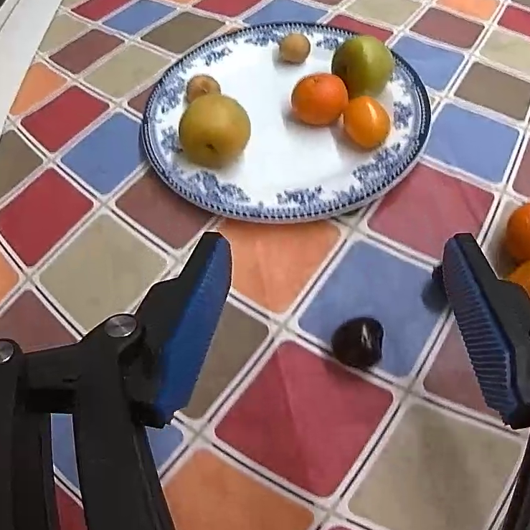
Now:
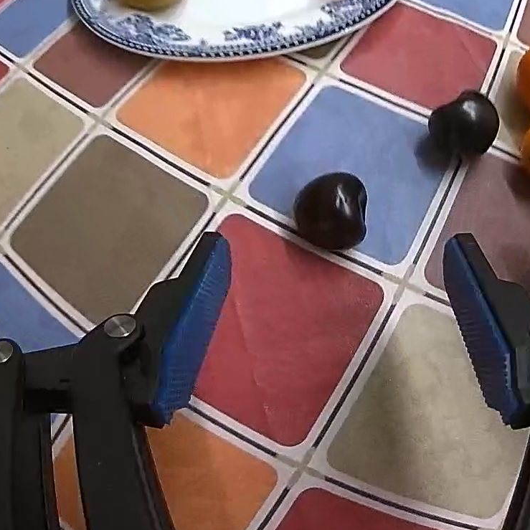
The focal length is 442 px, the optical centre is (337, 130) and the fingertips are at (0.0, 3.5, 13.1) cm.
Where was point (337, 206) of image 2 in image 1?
[362, 340]
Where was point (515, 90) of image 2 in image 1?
[503, 241]
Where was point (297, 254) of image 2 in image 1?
[333, 369]
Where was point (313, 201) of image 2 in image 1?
[344, 335]
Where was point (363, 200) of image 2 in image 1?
[381, 336]
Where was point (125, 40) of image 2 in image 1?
[197, 197]
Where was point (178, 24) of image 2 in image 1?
[238, 183]
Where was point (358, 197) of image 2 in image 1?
[377, 334]
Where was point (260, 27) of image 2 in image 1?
[305, 191]
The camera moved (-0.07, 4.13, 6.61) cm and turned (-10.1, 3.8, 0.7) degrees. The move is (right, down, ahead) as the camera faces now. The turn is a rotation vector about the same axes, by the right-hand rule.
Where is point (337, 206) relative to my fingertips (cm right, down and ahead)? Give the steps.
Same point in image 1: (362, 340)
Lens distortion: too large to triangulate
Estimated depth ≈ 14.9 cm
Right of the camera = (x - centre x) * depth / focal length = (337 - 337) * 14.9 / 442 = 0.0 cm
Down from the camera = (y - centre y) * depth / focal length = (206 - 130) * 14.9 / 442 = 2.6 cm
From the fingertips = (right, down, depth) - fingertips = (0.0, 2.6, 14.9) - (0.0, 3.5, 13.1) = (0.0, -0.9, 1.8) cm
Between the fingers? no
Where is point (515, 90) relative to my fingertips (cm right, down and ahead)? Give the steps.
Same point in image 1: (503, 241)
Lens distortion: too large to triangulate
Estimated depth ≈ 21.6 cm
Right of the camera ≈ 9.2 cm
Down from the camera ≈ -2.0 cm
From the fingertips = (right, down, depth) - fingertips = (9.2, -2.0, 21.6) - (0.0, 3.5, 13.1) = (9.2, -5.5, 8.5) cm
Between the fingers? no
